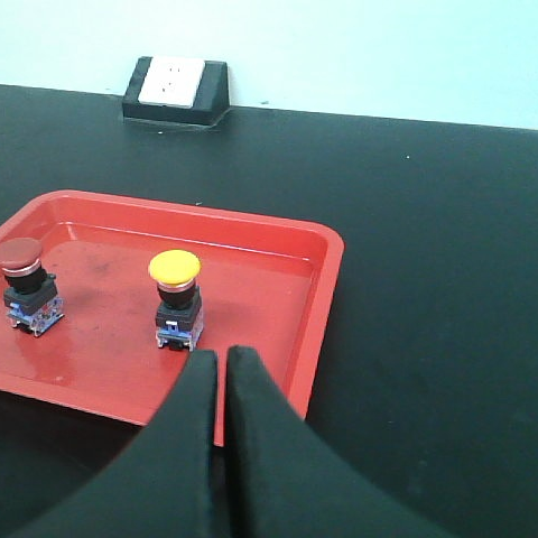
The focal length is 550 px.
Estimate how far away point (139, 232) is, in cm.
58.6
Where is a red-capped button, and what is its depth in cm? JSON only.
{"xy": [17, 252], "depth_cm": 43.4}
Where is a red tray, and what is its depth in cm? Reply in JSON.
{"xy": [269, 274], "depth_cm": 52.5}
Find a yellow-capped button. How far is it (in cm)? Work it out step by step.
Location: (172, 268)
Edge pixels: (149, 267), (200, 267)
Size in the image = 200 - 149 = 51 px
Actual size ~ 3.7 cm
Depth = focal length * actual size / size in the image = 550 * 3.7 / 51 = 39.9 cm
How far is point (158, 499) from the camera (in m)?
0.066
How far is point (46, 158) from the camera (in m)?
0.754
